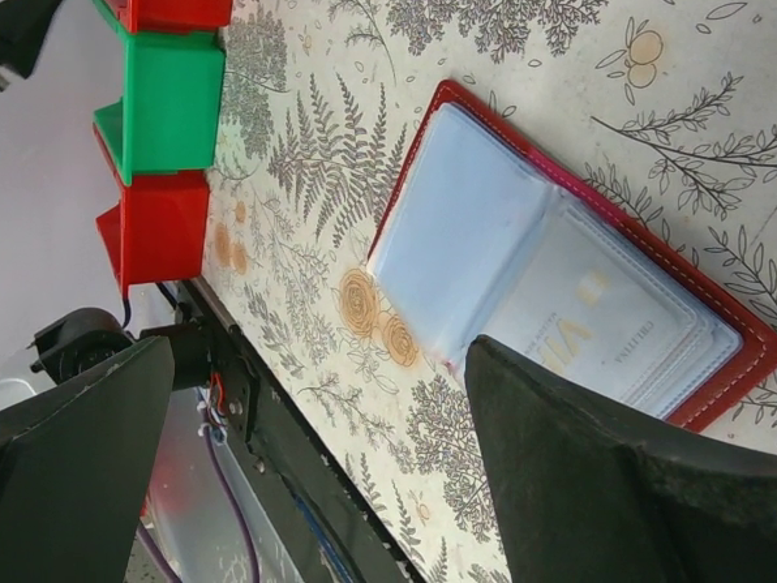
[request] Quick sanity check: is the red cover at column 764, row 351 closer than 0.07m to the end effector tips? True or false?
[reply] False.
